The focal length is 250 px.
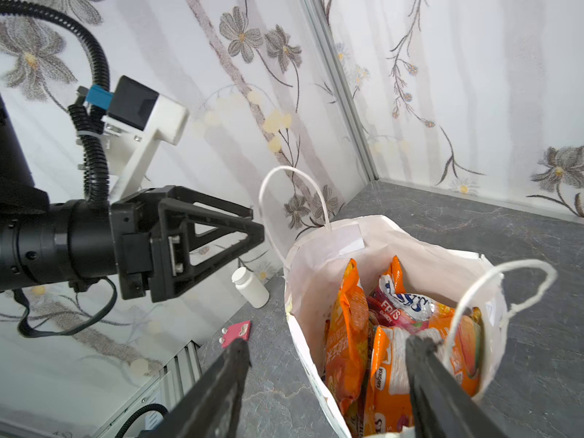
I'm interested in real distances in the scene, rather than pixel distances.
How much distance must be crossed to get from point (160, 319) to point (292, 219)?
0.41 metres

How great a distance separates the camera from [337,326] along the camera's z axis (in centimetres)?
27.3

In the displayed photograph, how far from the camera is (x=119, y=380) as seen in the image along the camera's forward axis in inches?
25.77

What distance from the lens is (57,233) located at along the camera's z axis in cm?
19.8

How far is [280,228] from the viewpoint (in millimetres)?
763

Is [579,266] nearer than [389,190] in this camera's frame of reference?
Yes

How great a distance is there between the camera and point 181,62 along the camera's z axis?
1.793 feet

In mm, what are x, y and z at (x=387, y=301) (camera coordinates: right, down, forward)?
(124, 98, 307)

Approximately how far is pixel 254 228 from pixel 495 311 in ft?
0.74

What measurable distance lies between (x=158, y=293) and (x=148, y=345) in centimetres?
58.2

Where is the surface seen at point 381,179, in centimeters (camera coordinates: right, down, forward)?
(31.4, -12.8, 82.0)

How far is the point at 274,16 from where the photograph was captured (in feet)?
1.97

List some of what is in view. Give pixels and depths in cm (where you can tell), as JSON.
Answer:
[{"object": "small red card", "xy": [235, 331]}, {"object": "white bottle", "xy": [250, 285], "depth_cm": 64.2}]

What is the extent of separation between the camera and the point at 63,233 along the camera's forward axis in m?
0.20

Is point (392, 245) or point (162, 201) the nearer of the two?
point (162, 201)

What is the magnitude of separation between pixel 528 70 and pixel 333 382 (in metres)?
0.55

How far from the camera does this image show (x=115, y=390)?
656 mm
